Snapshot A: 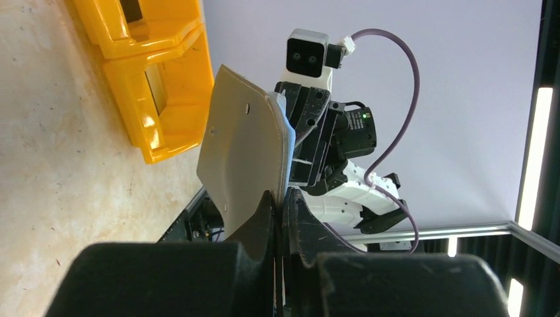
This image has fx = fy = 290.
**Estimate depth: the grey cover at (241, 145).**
0.18 metres

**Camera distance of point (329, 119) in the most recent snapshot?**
0.31 metres

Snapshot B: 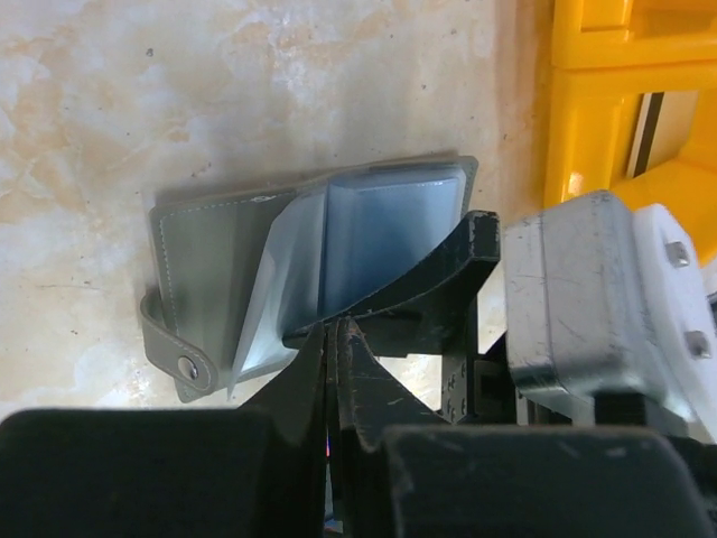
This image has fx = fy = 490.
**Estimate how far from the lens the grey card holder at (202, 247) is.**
0.20 metres

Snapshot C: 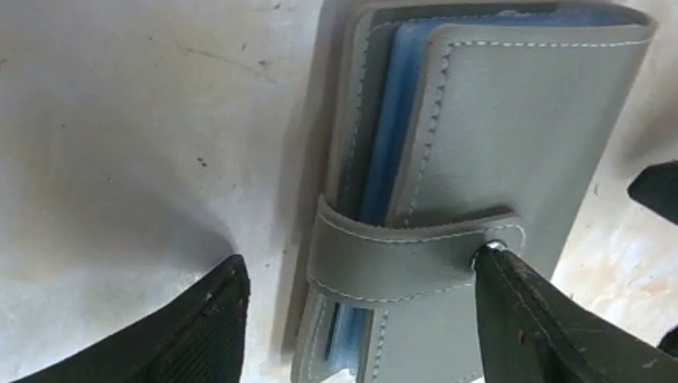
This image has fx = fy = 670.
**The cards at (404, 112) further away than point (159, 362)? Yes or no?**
yes

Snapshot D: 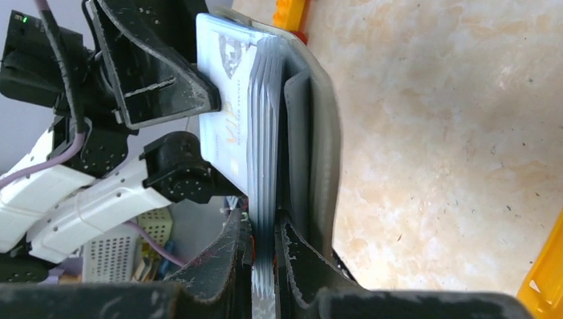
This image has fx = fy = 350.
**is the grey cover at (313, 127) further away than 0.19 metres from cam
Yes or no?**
no

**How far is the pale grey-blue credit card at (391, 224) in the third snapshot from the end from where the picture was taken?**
0.23 metres

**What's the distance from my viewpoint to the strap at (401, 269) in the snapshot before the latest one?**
0.14 metres

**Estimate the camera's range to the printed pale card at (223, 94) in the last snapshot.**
0.19 metres

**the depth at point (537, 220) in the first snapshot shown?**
2.10 metres

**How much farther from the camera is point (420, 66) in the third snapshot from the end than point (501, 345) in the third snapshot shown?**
0.10 metres

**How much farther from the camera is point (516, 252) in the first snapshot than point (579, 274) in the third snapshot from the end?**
2.20 metres

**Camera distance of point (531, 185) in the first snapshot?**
2.13 metres

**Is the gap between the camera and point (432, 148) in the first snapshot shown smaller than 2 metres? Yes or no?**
yes

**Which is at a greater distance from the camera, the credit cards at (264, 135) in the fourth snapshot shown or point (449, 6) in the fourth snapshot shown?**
point (449, 6) in the fourth snapshot shown

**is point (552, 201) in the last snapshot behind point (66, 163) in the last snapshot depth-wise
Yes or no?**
no

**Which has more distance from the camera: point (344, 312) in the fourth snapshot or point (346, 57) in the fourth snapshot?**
point (346, 57) in the fourth snapshot

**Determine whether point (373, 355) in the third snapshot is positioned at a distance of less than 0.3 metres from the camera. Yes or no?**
yes

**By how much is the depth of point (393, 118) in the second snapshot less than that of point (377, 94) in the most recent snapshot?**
0.12 metres

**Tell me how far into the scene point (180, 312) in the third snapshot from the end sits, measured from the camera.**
0.21 metres

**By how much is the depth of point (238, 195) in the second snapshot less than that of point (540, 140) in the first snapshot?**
1.85 metres

